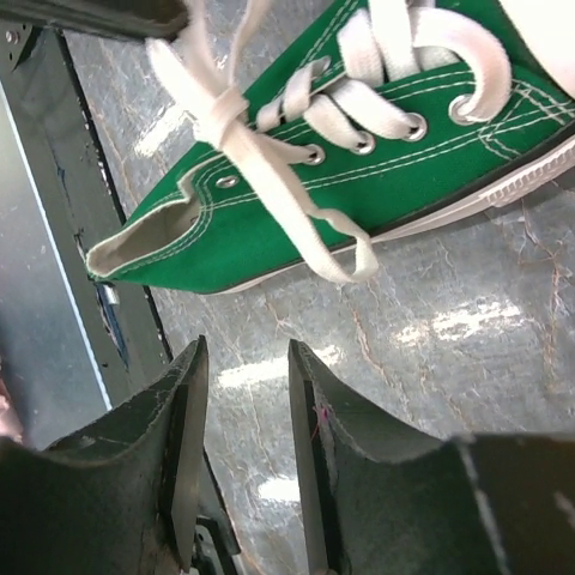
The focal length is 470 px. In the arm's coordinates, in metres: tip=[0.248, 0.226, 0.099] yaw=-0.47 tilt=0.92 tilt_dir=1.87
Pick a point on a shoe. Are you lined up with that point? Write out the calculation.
Shoe: at (412, 116)
Going straight down, the gripper lands at: (383, 296)
Offset right in the picture ≈ 0.030 m
Offset up in the picture ≈ 0.072 m
Picture right, in the arm's axes = (cos(yaw), sin(yaw)) = (cos(-0.47), sin(-0.47)) = (0.892, -0.453)
Picture up, in the arm's axes = (-sin(yaw), cos(yaw)) = (0.453, 0.892)
Move = offset right × picture right + offset up × picture up = 0.030 × (0.892, -0.453) + 0.072 × (0.453, 0.892) = (0.059, 0.051) m
Goal = tip + move = (0.248, 0.226) + (0.059, 0.051) = (0.307, 0.277) m
Distance to move = √(0.059² + 0.051²) = 0.078 m
Lined up (within 0.02 m)? 0.078 ≥ 0.02, so no
